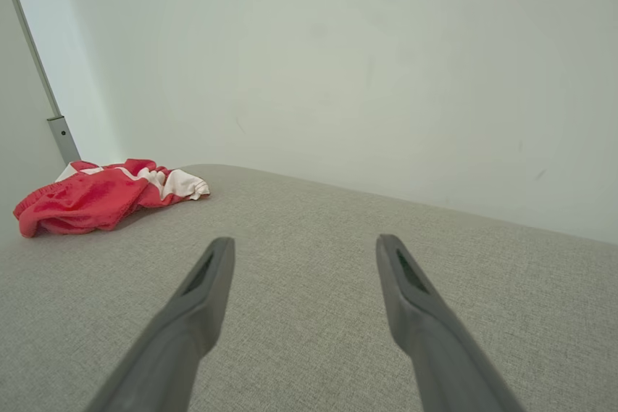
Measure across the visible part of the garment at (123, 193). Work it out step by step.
Physical span ≈ 21.5 cm
Opposite edges: (21, 201), (208, 188)
Apparent span = √((208 - 21)² + (201 - 188)²) = 187 px
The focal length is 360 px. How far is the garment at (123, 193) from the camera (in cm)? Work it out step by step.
Distance from the camera = focal length · physical span / apparent span = 360 · 21.5 / 187 = 41.4 cm
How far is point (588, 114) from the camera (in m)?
0.440
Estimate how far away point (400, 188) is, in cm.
62.9
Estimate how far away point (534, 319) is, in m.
0.241
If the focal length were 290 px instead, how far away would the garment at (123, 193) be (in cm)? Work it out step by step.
Distance from the camera = focal length · physical span / apparent span = 290 · 21.5 / 187 = 33.3 cm
